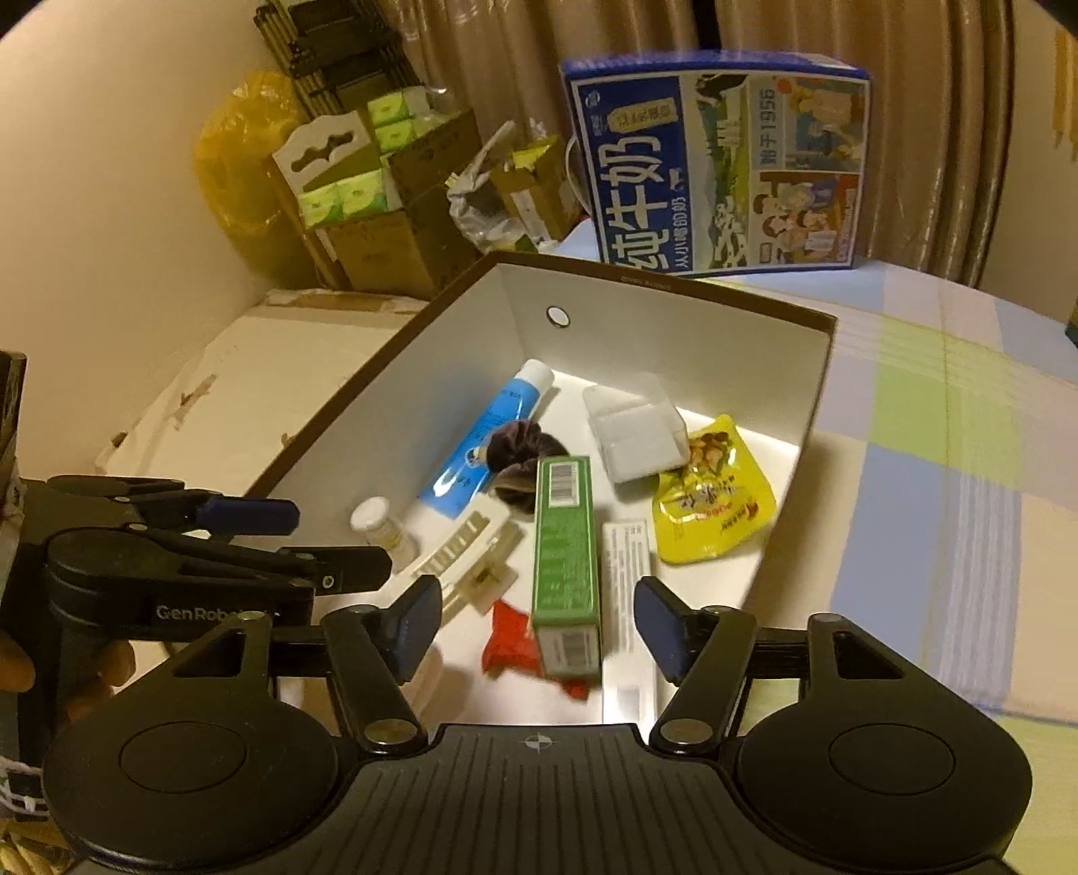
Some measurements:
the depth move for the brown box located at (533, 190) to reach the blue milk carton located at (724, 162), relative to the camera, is closer
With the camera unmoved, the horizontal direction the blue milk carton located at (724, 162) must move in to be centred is left.
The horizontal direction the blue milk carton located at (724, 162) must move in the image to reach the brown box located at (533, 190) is left.
